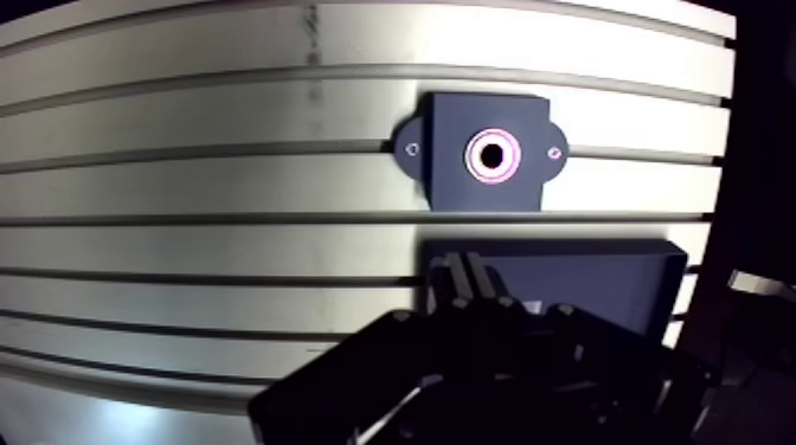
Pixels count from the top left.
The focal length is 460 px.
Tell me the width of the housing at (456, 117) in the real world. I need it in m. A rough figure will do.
0.07 metres
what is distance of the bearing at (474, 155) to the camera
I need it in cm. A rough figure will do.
27 centimetres
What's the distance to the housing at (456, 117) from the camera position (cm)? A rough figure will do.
27 centimetres
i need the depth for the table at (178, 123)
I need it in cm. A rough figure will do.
29 centimetres
